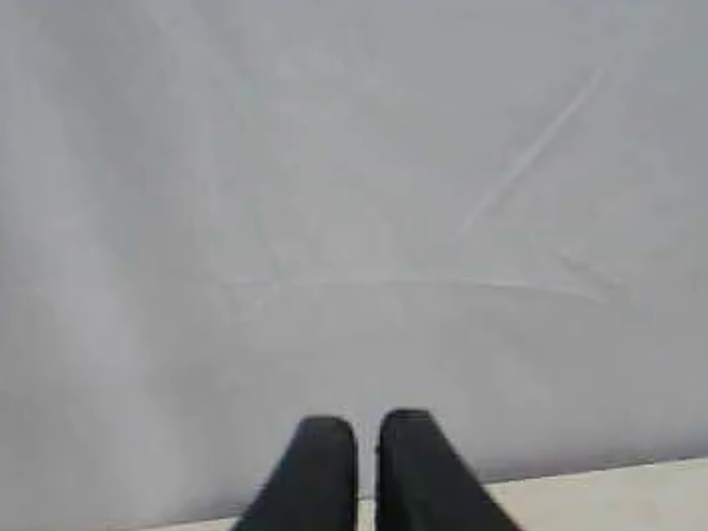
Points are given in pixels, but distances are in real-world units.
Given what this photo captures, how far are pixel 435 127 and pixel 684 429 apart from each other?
27.6cm

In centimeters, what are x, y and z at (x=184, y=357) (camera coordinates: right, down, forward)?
(-12.5, 6.7, 72.8)

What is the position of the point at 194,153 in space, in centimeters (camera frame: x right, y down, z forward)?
(-11.0, -7.7, 68.0)

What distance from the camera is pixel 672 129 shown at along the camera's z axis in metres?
0.642

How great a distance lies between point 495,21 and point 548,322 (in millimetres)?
208

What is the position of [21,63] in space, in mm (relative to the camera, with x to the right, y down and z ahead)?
(-227, -138, 673)

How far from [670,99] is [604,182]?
0.065m

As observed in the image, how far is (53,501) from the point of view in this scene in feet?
2.585

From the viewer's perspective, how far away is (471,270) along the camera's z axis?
2.241ft

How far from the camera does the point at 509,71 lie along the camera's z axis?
25.23 inches

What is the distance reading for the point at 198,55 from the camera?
0.658 meters

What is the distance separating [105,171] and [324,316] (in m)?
0.185

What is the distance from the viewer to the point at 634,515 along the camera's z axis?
2.141ft

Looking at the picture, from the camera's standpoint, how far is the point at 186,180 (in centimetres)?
68.7

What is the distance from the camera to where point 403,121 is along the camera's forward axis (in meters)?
0.657

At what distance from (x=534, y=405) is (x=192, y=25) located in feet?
1.161

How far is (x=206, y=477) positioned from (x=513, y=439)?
0.771 ft

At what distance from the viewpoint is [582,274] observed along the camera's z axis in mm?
676
